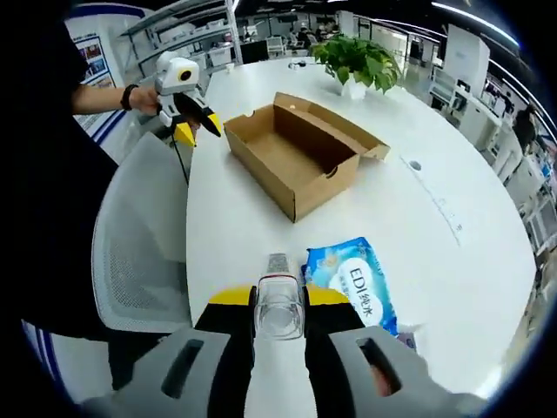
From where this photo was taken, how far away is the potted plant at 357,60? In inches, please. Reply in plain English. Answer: From the lens, the potted plant at 357,60 is about 18.3 inches away.
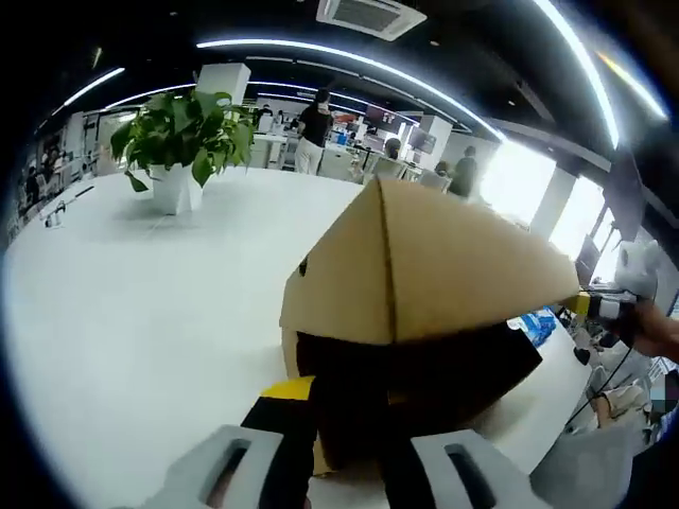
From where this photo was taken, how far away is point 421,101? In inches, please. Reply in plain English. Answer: From the lens, point 421,101 is about 147.9 inches away.
